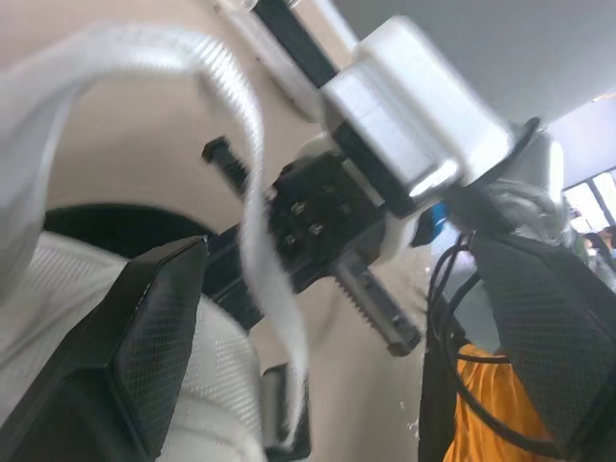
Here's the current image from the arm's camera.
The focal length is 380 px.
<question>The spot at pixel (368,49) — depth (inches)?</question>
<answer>Around 4 inches.</answer>
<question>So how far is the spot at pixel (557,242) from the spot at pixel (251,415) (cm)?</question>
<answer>I'd say 18 centimeters.</answer>
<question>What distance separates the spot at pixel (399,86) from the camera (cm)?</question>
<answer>Around 9 centimeters.</answer>
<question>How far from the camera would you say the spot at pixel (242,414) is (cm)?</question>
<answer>10 centimeters from the camera.</answer>
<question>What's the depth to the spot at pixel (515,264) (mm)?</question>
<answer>Looks like 78 millimeters.</answer>
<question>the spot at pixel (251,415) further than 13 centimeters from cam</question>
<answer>no</answer>
